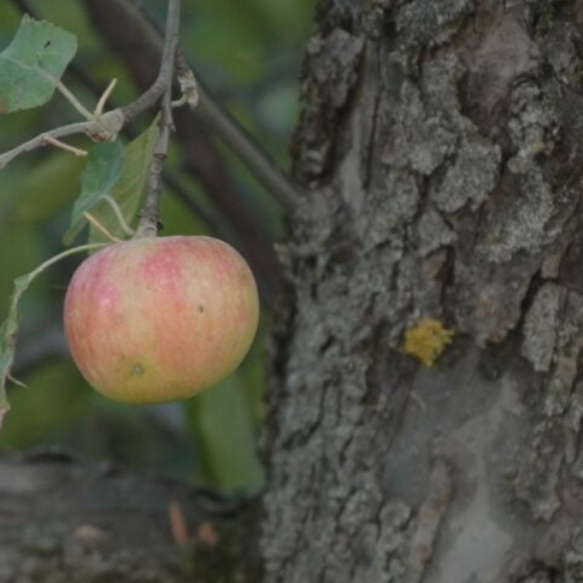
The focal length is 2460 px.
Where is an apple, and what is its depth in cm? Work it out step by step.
Location: (160, 318)
Edges: (69, 342), (257, 290)
Size in the image = sqrt((257 - 69)^2 + (342 - 290)^2) = 195 px
Physical size: about 7.0 cm
Distance from the camera = focal length * physical size / size in the image = 2460 * 7.0 / 195 = 88.3 cm
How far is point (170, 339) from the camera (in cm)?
87.9
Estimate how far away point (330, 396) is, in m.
1.047
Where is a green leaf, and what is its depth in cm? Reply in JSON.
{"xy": [1, 364], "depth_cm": 86.5}
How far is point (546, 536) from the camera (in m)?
0.996
